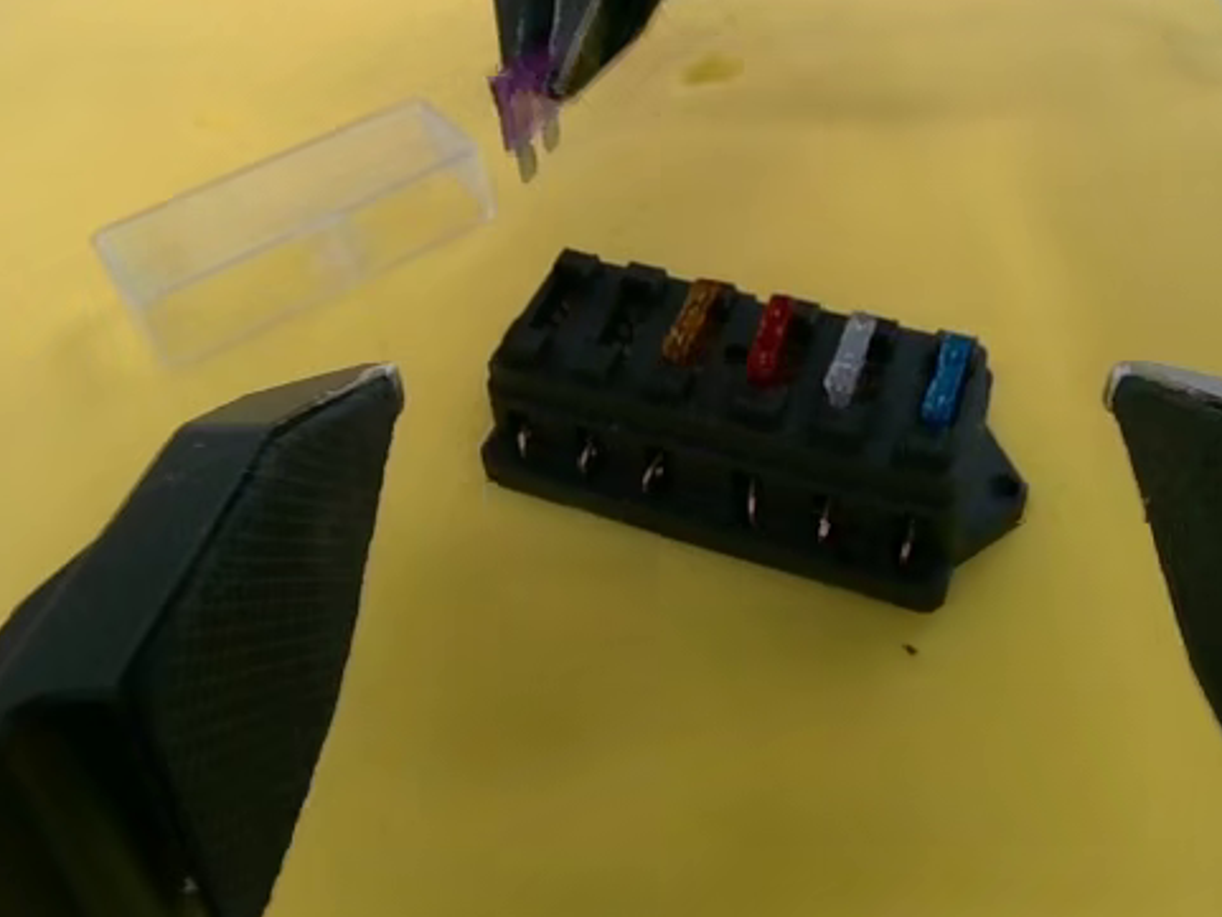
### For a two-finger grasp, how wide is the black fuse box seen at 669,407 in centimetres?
5

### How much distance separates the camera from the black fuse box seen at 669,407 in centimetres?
19

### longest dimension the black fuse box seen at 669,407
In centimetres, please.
11

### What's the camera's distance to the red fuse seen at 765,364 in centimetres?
19

